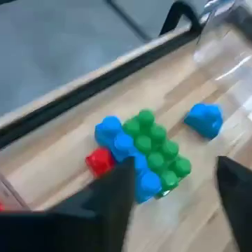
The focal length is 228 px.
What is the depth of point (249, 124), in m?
0.467
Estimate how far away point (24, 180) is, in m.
0.304
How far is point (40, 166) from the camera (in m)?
0.317
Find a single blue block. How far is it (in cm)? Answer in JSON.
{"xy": [204, 120], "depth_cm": 39.4}
